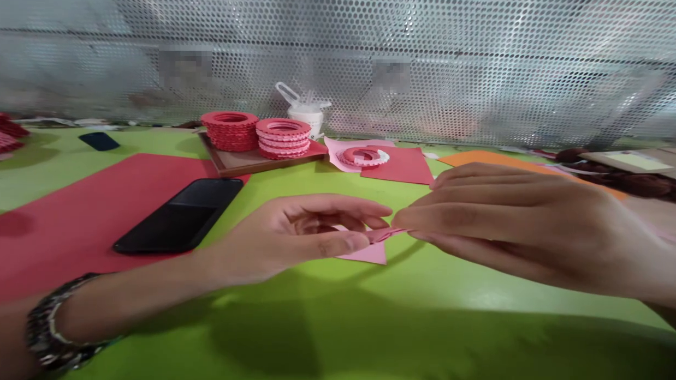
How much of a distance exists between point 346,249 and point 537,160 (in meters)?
0.729

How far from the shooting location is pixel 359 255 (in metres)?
0.196

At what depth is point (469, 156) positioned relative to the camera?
0.493 m

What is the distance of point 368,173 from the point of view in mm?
368

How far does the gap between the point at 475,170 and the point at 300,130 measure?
13.04 inches

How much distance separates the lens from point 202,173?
0.334 meters

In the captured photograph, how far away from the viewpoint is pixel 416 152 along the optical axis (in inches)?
18.56

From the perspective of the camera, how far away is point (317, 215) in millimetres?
138

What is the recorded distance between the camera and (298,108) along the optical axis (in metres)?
0.435

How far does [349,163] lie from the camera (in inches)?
15.39

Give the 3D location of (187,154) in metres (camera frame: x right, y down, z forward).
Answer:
(-0.339, -0.108, 0.386)

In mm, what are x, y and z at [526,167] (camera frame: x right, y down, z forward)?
(483, -78, 447)

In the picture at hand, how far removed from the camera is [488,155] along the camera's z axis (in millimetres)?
515

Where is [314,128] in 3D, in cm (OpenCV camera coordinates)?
(-6.7, -23.5, 49.3)
